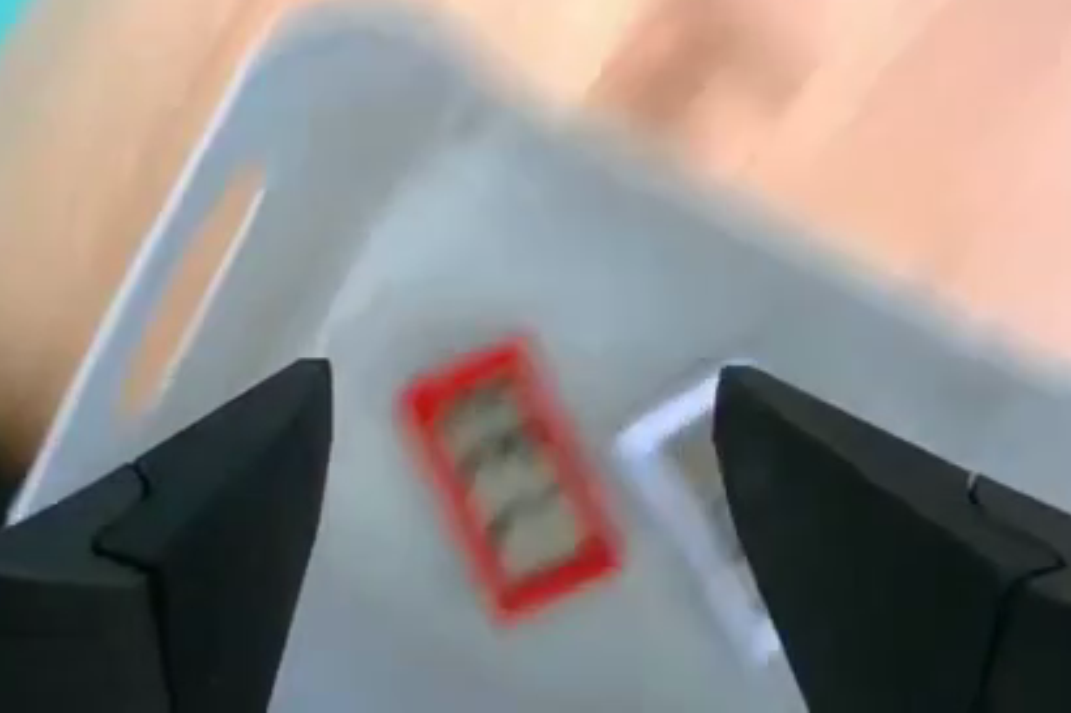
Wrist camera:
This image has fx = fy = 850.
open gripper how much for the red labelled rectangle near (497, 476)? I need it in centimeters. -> roughly 3.8 cm
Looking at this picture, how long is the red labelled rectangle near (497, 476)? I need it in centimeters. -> roughly 6.6 cm
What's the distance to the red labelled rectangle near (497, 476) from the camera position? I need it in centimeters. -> roughly 21.6 cm
